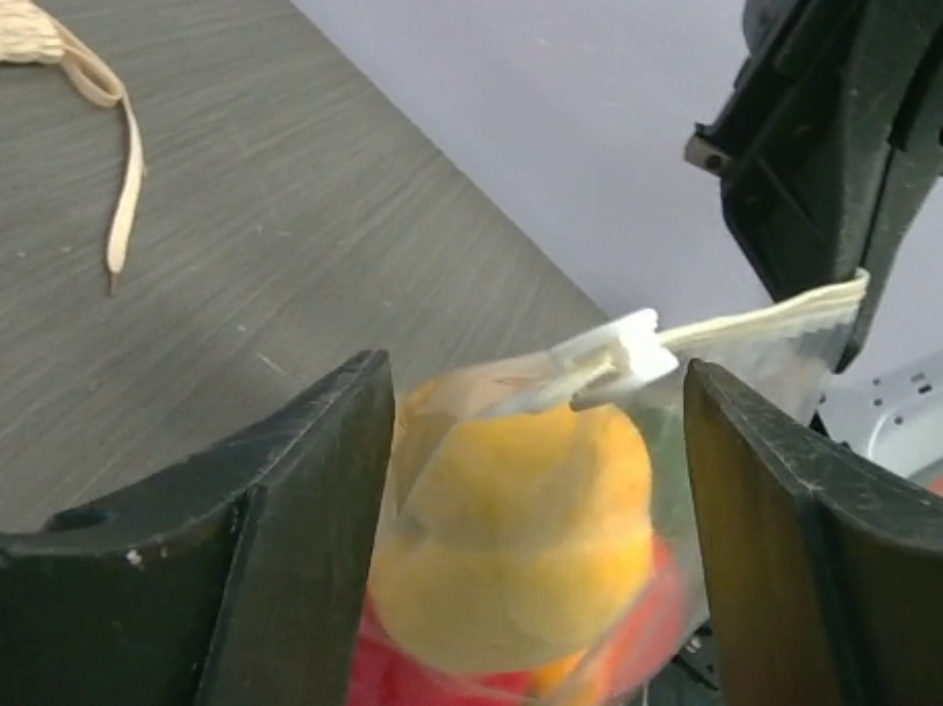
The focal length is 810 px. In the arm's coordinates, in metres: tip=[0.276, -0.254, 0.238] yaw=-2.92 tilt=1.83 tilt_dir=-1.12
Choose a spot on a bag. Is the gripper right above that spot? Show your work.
Bag: pixel (536, 573)
Spot straight below the gripper: below the picture
Gap right in the picture ≈ 0.031 m
Gap up in the picture ≈ -0.007 m (measured in the arm's xy plane; from this camera angle, the point appears above the landing spot)
Picture right, in the arm's axes = (cos(yaw), sin(yaw)) = (cos(-2.92), sin(-2.92)) = (-0.976, -0.220)
Picture up, in the arm's axes = (-sin(yaw), cos(yaw)) = (0.220, -0.976)
Move = gap right · picture right + gap up · picture up = 0.031 · (-0.976, -0.220) + (-0.007) · (0.220, -0.976) = (-0.032, 0.000) m
Target = tip + move = (0.276, -0.254) + (-0.032, 0.000) = (0.244, -0.254) m
Length of the move = √((-0.032)² + 0.000²) = 0.032 m
Lined up (within 0.02 m)? 0.032 ≥ 0.02, so no
